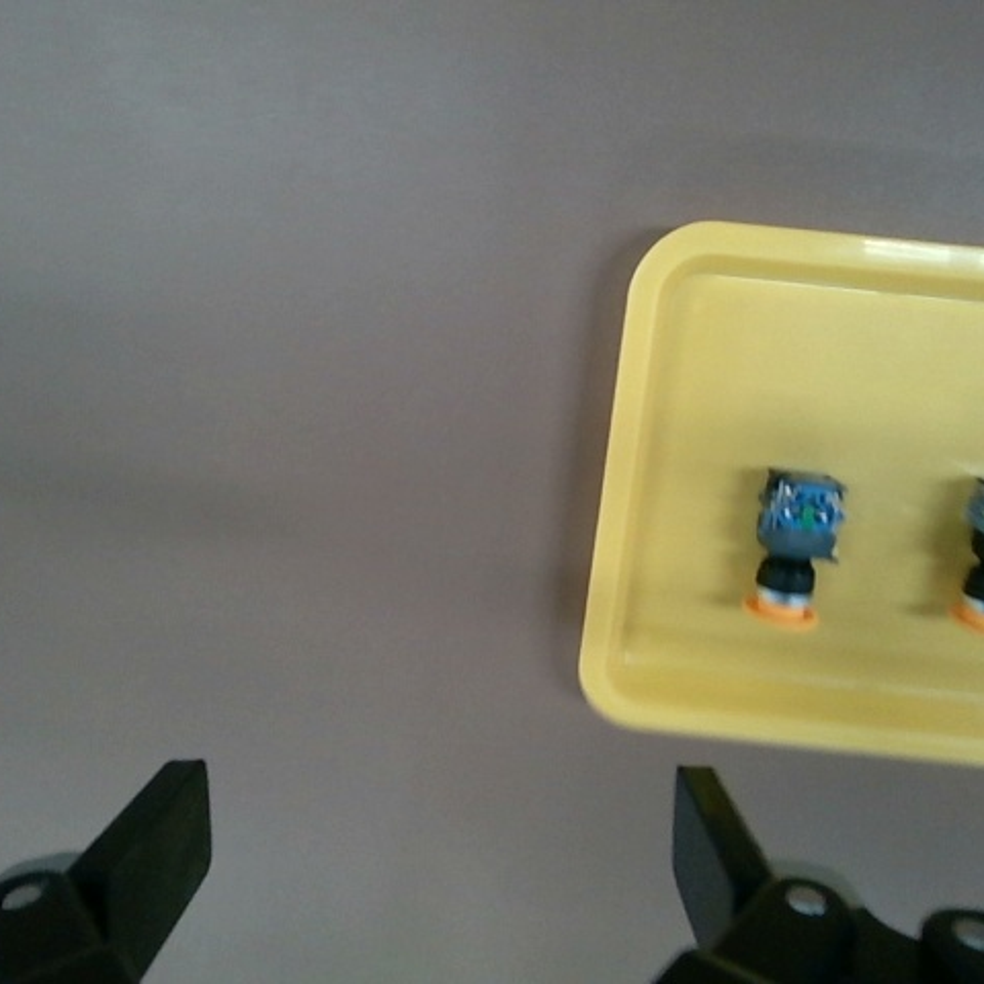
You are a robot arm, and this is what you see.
What planar move lines the claw up with the yellow tray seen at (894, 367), no forward motion, in centimeters?
Answer: 21.1 centimeters right, then 9.6 centimeters up
At what distance from the camera does the yellow tray appear, in centimeters?
Answer: 39.6 centimeters
